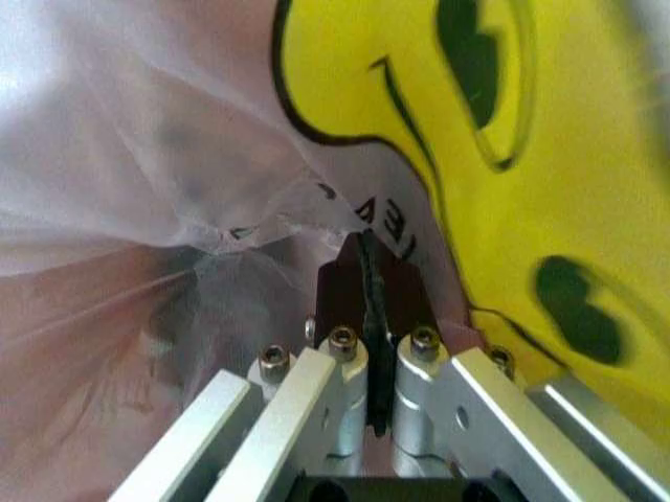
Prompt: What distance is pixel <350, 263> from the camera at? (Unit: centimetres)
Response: 12.2 centimetres

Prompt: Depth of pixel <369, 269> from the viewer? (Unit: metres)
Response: 0.119 metres

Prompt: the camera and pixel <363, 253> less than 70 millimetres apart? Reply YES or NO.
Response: NO

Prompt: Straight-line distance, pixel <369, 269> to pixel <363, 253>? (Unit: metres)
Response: 0.008 metres

